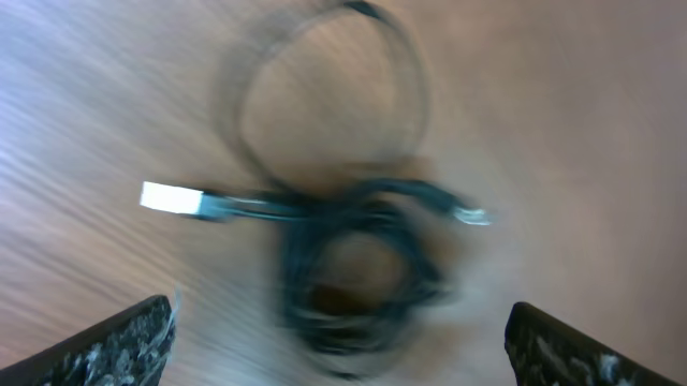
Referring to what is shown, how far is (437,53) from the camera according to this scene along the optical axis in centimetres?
18.7

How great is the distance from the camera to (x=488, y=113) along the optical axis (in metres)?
0.213

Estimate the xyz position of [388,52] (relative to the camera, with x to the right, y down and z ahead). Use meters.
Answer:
(0.022, -0.073, 0.177)

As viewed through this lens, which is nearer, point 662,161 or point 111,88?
point 111,88

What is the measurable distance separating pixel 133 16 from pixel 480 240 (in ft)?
0.793

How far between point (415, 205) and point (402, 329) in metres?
0.105

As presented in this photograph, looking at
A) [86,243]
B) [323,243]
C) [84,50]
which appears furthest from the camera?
[323,243]

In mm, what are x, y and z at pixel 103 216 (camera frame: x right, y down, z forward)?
(-113, 10, 163)

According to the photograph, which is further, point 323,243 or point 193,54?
point 323,243

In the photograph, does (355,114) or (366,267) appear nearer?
(355,114)

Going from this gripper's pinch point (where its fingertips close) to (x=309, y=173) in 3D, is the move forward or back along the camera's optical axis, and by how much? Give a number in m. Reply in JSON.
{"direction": "forward", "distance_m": 0.094}

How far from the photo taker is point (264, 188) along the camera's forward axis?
18.4cm

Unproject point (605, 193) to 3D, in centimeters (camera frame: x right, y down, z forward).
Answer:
(21.5, 0.0, 28.3)

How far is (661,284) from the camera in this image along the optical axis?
379mm

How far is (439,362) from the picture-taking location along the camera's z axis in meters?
0.298

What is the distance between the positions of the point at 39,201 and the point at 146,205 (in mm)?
42

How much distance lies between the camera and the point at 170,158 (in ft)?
0.534

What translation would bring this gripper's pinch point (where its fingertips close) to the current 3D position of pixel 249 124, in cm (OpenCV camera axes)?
(-4.5, -6.7, 7.3)

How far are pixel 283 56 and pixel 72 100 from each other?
0.090 metres

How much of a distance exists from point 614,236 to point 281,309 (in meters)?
0.301

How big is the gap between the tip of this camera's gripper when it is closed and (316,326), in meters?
0.150

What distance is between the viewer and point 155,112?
6.02 inches

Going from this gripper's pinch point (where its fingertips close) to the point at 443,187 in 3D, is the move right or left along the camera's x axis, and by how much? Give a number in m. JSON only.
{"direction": "right", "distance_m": 0.065}

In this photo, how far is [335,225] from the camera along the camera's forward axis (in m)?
0.207

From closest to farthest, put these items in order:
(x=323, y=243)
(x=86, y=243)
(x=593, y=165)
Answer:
1. (x=86, y=243)
2. (x=323, y=243)
3. (x=593, y=165)

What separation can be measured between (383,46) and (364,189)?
7.8 centimetres

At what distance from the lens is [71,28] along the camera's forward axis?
0.435ft
